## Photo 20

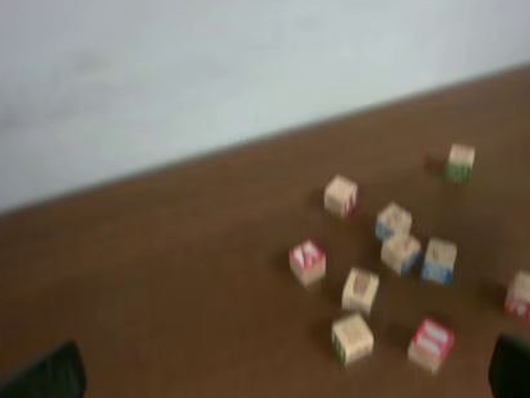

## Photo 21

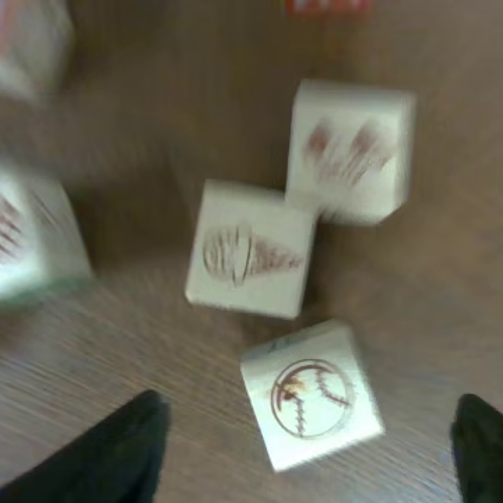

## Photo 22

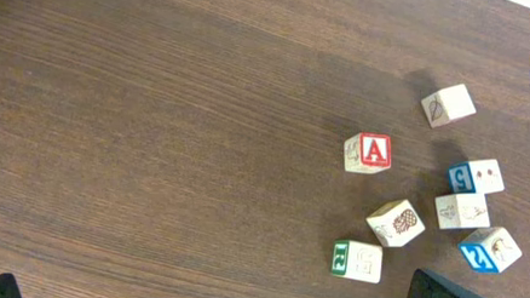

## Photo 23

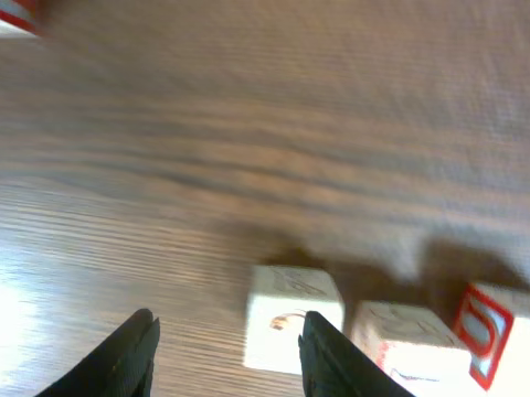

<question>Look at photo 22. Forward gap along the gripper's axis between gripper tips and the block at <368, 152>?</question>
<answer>249 millimeters.</answer>
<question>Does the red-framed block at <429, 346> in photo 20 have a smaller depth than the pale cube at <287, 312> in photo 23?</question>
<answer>No.</answer>
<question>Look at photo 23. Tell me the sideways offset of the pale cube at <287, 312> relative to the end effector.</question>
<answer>Right 21 millimeters.</answer>
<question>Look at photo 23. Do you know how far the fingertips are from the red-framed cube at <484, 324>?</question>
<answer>102 millimeters.</answer>
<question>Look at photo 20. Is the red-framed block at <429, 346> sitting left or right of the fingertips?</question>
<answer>Right.</answer>
